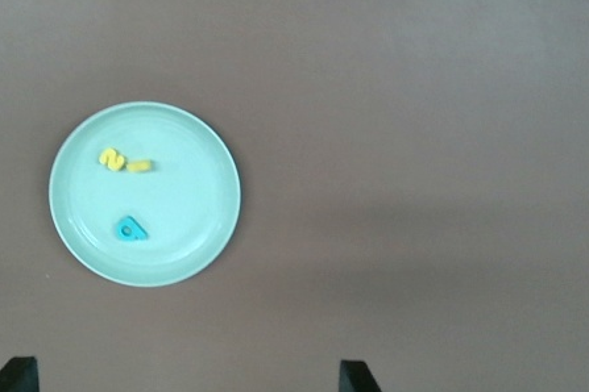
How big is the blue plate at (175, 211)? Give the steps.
Real size ≈ 19.9 cm
Edge pixels: (78, 127), (212, 261)
Size in pixels = √((212 − 78)² + (261 − 127)²) = 190 px
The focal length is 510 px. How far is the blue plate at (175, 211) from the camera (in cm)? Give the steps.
Distance = focal length × real size ÷ size in pixels = 510 × 19.9 ÷ 190 = 53.4 cm
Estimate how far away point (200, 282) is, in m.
0.58
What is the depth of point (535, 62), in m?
0.56
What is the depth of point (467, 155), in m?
0.57
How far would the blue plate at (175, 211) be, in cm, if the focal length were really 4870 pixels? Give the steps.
Distance = focal length × real size ÷ size in pixels = 4870 × 19.9 ÷ 190 = 510.1 cm
